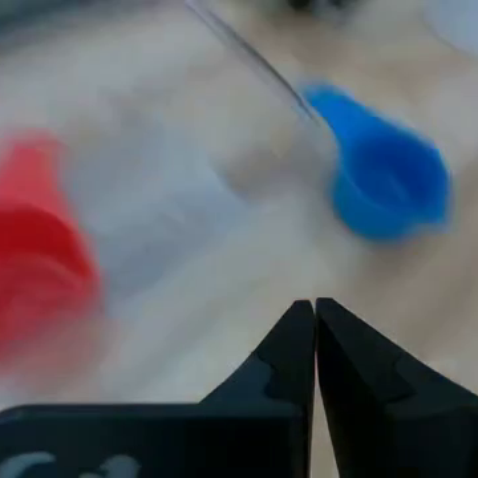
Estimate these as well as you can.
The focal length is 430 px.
If the arm must grab whichever item is horizontally nearer the left edge of the image, which does it take, the blue cup seen at 392,178 or the red cup seen at 1,278?

the red cup

To grab the blue cup seen at 392,178 from the side while staying clear of the red cup seen at 1,278, approach from its left or right side, camera's view?

right

If this photo were turned upside down, which would then appear higher in it: the blue cup seen at 392,178 or the red cup seen at 1,278?

the red cup

